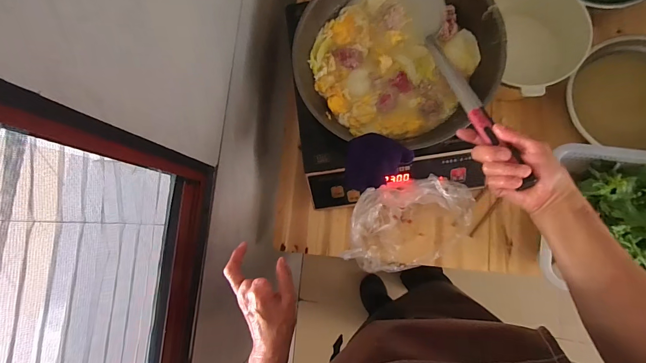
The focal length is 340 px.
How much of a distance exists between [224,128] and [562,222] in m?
0.473

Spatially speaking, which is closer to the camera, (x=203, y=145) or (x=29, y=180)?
(x=29, y=180)

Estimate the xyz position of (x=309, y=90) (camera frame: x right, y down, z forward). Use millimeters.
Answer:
(-23, -160, 592)

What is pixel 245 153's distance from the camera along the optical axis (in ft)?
2.074

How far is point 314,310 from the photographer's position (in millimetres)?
1229

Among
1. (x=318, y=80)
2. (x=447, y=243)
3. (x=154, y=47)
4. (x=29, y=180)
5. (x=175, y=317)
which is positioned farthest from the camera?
(x=447, y=243)

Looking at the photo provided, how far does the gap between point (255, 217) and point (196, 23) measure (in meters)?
0.393

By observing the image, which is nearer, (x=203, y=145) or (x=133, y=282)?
(x=133, y=282)

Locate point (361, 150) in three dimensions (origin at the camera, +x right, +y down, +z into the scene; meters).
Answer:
(0.060, -0.048, 0.524)

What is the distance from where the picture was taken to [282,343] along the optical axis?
1.261 feet

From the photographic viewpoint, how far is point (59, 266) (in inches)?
11.86

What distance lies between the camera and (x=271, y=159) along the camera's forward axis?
77.4 centimetres

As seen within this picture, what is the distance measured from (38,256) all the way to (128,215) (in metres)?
0.108

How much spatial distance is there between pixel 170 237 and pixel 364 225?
32.6 cm

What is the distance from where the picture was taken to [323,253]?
2.294 ft

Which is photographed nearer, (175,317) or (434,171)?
(175,317)

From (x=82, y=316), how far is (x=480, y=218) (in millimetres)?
633

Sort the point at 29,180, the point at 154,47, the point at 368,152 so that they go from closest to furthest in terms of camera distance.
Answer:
the point at 29,180, the point at 154,47, the point at 368,152

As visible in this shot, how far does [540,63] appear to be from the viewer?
652 millimetres

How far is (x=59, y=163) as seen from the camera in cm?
30.1

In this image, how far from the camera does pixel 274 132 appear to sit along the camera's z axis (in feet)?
2.531

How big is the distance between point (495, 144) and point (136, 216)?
1.444 ft

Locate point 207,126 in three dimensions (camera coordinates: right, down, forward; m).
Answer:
(-0.170, -0.081, 0.497)
